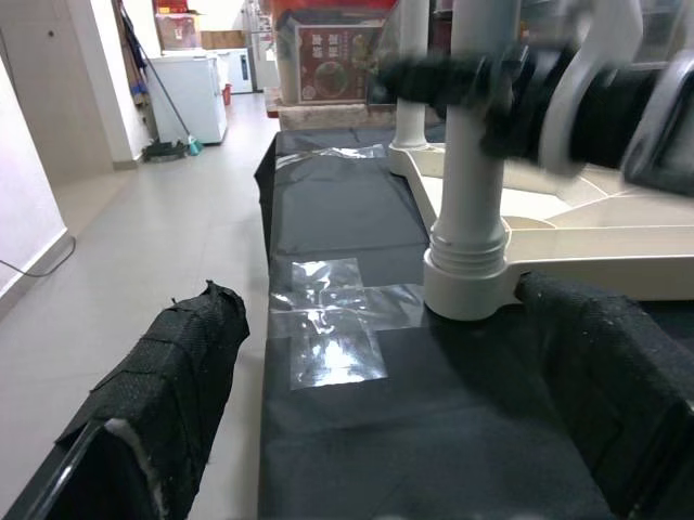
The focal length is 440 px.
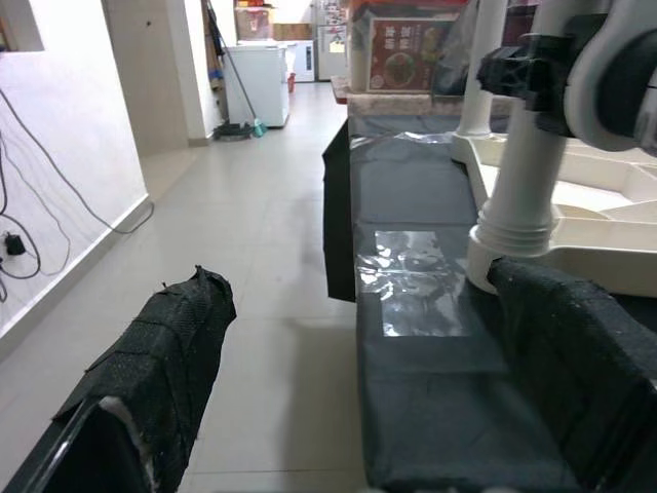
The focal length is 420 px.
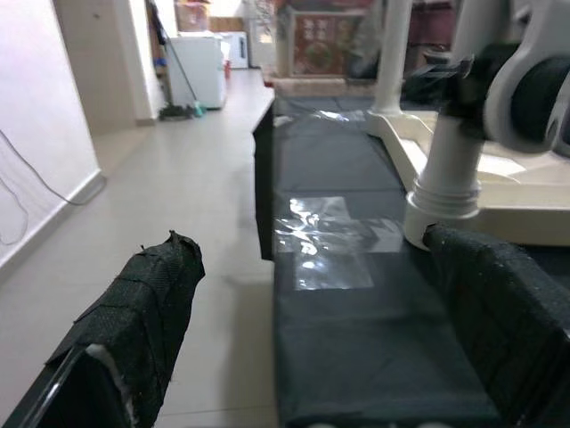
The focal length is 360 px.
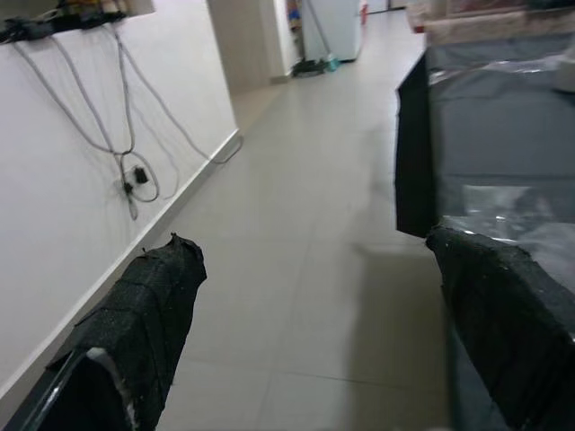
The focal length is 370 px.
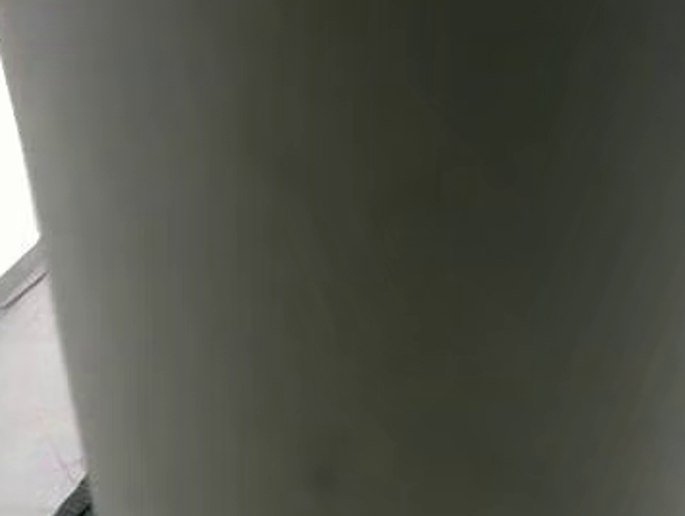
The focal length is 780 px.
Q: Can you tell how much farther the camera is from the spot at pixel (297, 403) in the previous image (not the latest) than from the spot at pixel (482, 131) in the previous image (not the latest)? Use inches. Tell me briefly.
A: Around 19.3 inches, I think.
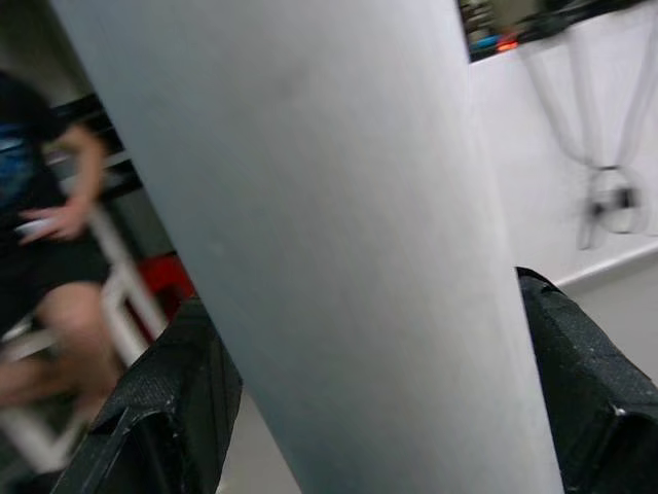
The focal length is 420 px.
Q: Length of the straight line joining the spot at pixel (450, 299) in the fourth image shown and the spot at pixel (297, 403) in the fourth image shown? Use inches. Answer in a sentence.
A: The distance is about 36.0 inches.
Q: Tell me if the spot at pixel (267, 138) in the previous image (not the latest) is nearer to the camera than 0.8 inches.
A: No.
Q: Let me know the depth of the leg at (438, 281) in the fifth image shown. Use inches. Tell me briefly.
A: Maybe 1.7 inches.
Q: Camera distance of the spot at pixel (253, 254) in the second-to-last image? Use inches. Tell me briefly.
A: Approximately 1.8 inches.
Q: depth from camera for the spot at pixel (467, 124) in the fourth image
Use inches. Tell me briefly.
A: Depth: 16.6 inches.
